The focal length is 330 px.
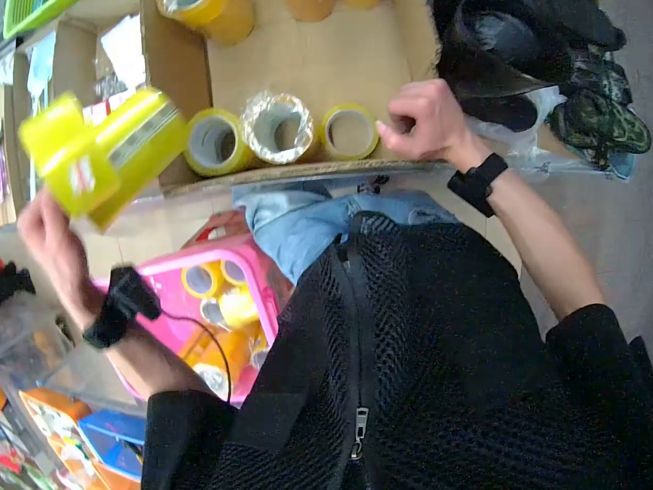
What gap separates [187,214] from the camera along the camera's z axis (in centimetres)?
133.2

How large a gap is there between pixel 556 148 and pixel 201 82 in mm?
668

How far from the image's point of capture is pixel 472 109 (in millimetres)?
465

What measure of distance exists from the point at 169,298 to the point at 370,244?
849mm

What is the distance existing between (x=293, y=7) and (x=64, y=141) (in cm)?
49.1

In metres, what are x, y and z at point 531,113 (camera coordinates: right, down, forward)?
(0.380, -0.231, 0.478)

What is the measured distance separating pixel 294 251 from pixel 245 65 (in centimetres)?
35.6

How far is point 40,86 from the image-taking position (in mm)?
492

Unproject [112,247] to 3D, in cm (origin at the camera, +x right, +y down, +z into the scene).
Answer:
(-111.3, 1.2, 146.5)

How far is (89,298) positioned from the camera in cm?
24.0

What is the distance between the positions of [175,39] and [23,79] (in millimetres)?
515

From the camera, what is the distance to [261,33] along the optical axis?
0.51 metres

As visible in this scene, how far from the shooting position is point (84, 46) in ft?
1.58

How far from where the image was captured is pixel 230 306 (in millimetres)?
776

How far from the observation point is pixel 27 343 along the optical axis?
52.50 inches

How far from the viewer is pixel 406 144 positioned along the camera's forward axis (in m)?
0.32

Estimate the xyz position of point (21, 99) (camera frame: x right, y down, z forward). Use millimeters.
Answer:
(-729, -373, 484)
